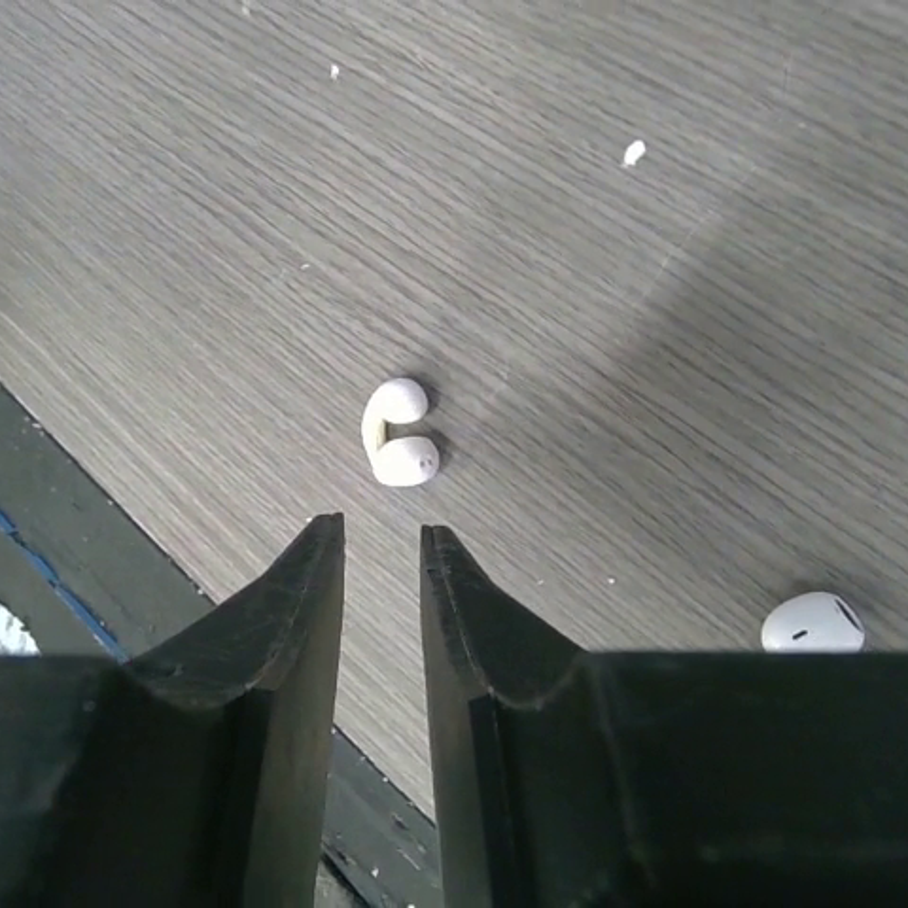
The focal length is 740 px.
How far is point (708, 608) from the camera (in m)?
0.166
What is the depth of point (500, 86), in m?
0.164
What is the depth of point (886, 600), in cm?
14.6
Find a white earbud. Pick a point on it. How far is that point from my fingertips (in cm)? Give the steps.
Where the fingertips would meet: at (378, 542), depth ≈ 14.9 cm
White earbud: at (403, 462), depth ≈ 19.3 cm
Ahead = object depth − fingertip depth = 19.3 − 14.9 = 4.4 cm
Right of the fingertips ≈ 0.6 cm
Down from the fingertips ≈ -1.6 cm
Distance = √(ahead² + right² + down²) = √(4.4² + 0.6² + (-1.6)²) = 4.7 cm
